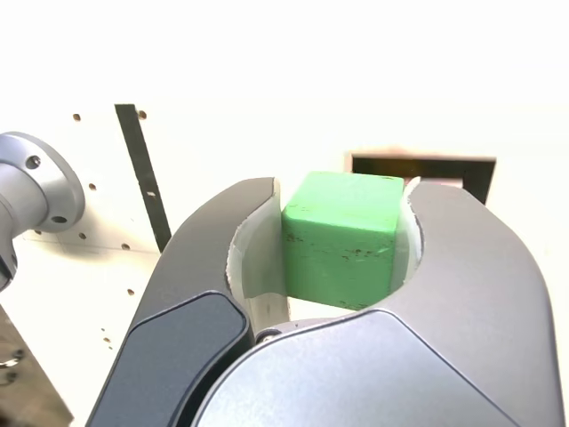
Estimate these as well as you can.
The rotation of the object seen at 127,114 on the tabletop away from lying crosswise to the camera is 85 deg.
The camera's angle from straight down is 33 deg.
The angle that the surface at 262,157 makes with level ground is 0 deg.
